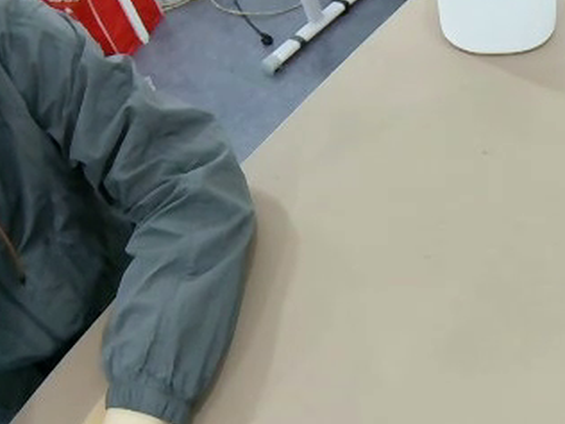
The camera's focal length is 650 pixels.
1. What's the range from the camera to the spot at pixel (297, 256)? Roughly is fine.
The depth is 23 inches.
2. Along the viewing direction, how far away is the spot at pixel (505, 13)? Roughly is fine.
I'd say 24 inches.
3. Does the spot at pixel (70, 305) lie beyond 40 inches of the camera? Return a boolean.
False
